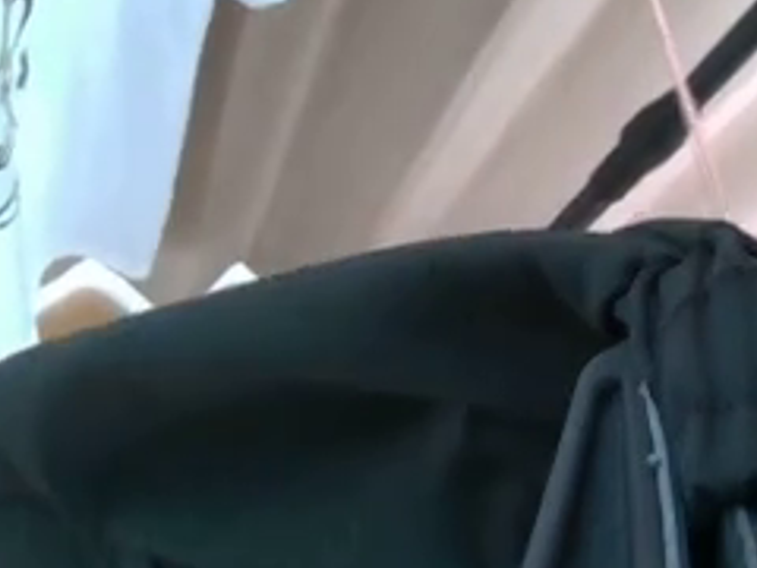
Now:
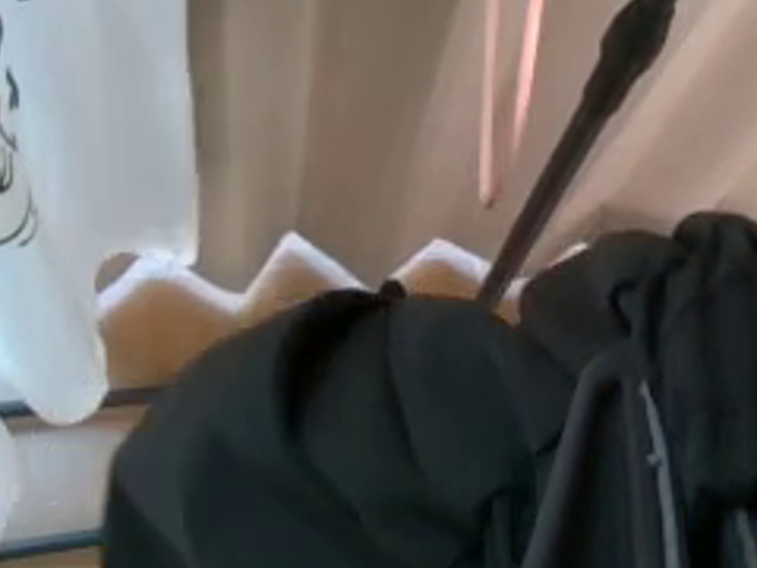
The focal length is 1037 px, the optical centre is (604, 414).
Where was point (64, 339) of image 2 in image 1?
[15, 330]
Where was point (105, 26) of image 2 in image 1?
[127, 26]
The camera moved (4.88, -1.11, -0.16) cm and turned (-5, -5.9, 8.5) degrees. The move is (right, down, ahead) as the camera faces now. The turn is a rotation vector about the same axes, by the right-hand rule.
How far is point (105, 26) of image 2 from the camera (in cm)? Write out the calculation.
Same point in image 1: (127, 26)
Lens distortion: small
With the camera's turn undone = (127, 26) rotated by (5, 5.9, -8.5) degrees = (180, 7)
Shift in x = 180 − 105 = 75 px
Pixels from centre = 180 − 604 = -424 px
Depth = (focal length × move right − pixels from centre × move ahead) / shift = (1037 × 4.88 − (-424) × (-0.16)) / 75 = (5060.56 − 67.84) / 75 = 4992.72 / 75 = 66.6 cm
